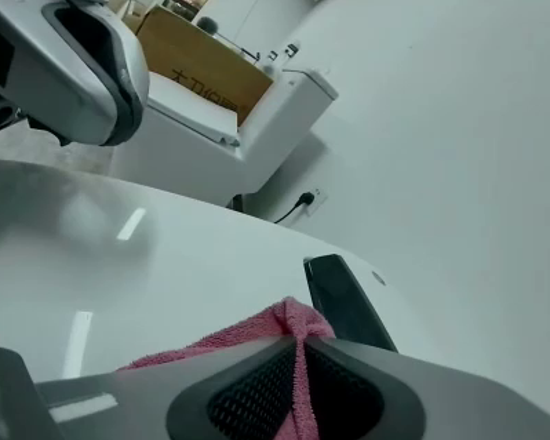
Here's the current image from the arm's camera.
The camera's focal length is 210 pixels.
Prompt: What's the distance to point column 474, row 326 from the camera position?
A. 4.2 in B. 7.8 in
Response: B.

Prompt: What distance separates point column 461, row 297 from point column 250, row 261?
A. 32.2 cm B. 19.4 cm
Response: A.

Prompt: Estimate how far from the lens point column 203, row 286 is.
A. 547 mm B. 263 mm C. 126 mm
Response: C.

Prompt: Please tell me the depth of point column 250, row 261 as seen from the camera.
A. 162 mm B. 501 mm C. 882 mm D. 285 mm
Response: A.

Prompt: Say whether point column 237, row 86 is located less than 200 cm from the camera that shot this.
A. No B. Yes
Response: B.

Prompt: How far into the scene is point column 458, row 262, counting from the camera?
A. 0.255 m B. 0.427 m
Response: A.

